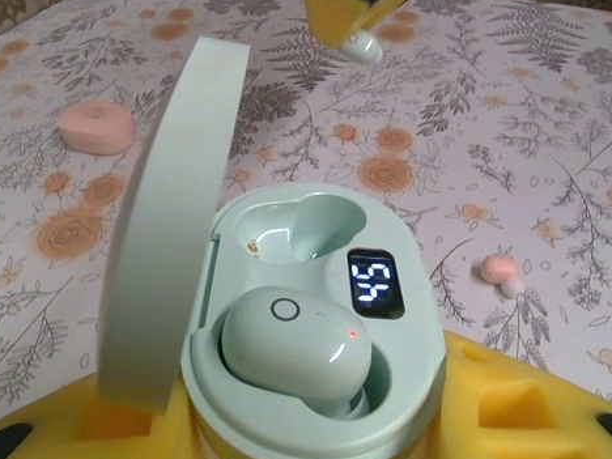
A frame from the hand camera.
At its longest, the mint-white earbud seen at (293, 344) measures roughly 0.02 m.
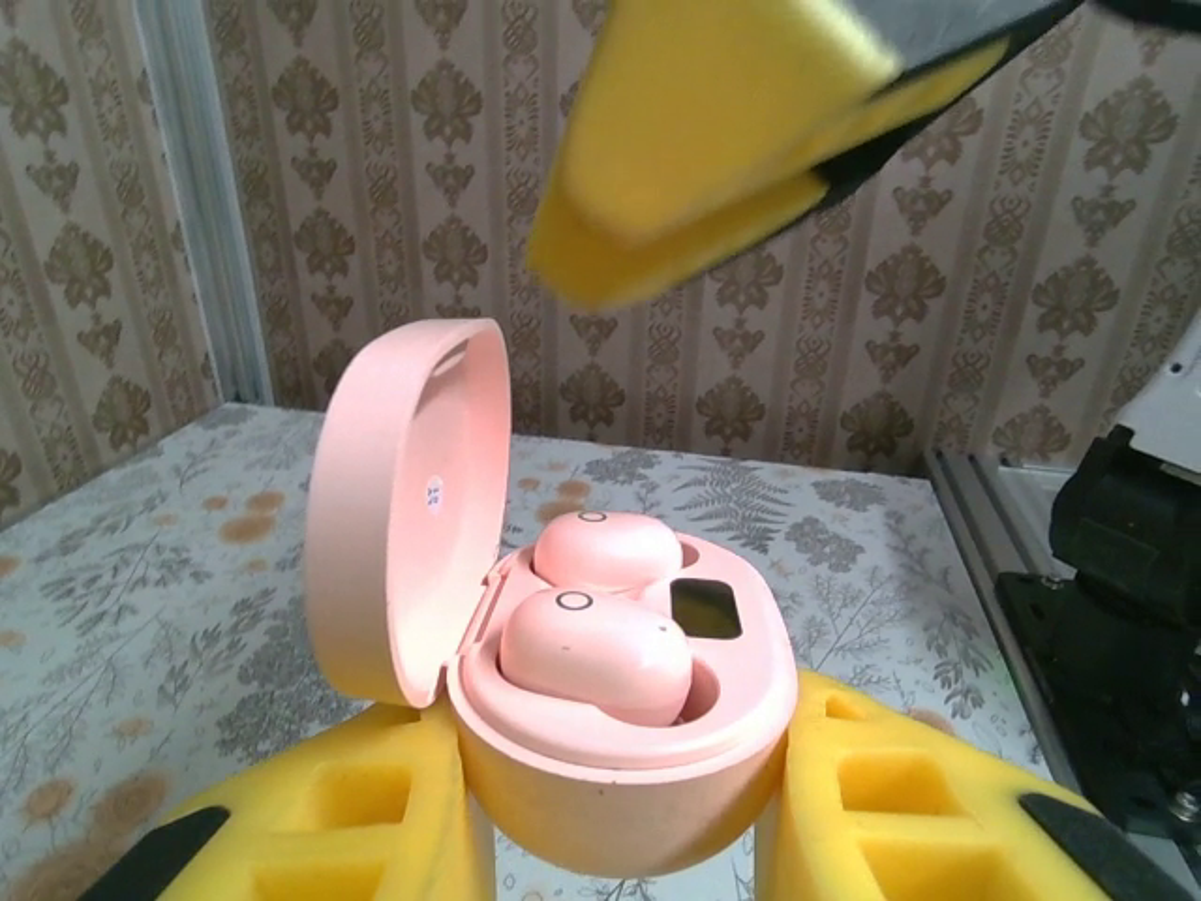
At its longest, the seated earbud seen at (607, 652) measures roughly 0.02 m.
